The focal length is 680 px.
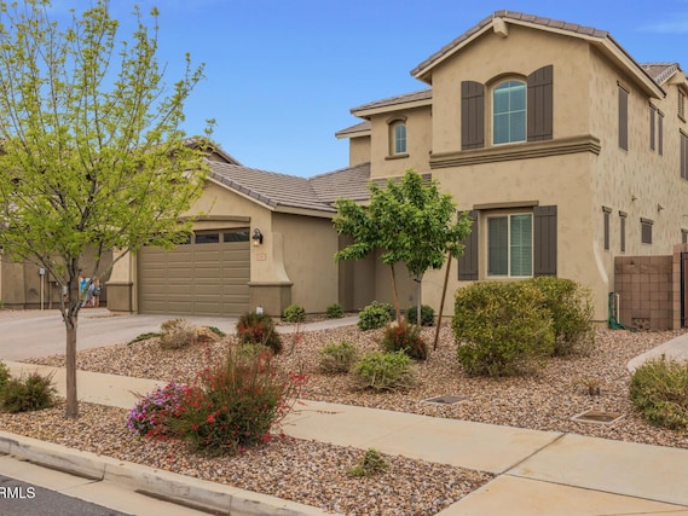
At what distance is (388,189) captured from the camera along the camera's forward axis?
13245 mm

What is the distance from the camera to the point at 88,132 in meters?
8.00

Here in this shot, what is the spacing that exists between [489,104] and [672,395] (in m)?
11.5

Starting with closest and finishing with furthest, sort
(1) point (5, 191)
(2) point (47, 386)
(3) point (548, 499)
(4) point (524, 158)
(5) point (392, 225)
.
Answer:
(3) point (548, 499), (1) point (5, 191), (2) point (47, 386), (5) point (392, 225), (4) point (524, 158)

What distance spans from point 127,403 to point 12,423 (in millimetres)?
1555

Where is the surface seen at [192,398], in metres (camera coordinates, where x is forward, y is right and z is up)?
(6.87, -1.52, -1.41)

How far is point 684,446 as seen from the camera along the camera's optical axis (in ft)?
22.8

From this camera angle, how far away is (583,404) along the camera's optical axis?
8.77 metres

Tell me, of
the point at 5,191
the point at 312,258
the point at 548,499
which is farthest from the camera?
the point at 312,258

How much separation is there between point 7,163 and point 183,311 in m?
14.2

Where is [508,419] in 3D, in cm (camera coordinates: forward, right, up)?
(816, 196, -193)

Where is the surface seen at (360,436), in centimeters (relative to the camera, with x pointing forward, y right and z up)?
(744, 18, -195)

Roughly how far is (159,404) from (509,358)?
16.9ft

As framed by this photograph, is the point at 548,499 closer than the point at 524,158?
Yes

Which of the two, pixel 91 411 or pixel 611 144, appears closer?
pixel 91 411

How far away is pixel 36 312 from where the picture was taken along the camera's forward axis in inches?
986

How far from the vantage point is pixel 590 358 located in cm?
1231

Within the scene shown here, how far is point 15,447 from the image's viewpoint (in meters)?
7.46

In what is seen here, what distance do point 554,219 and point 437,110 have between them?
448 centimetres

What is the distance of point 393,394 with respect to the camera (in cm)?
973

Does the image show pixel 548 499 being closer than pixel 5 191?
Yes

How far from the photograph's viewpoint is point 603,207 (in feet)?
55.5

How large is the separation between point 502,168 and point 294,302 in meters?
6.92
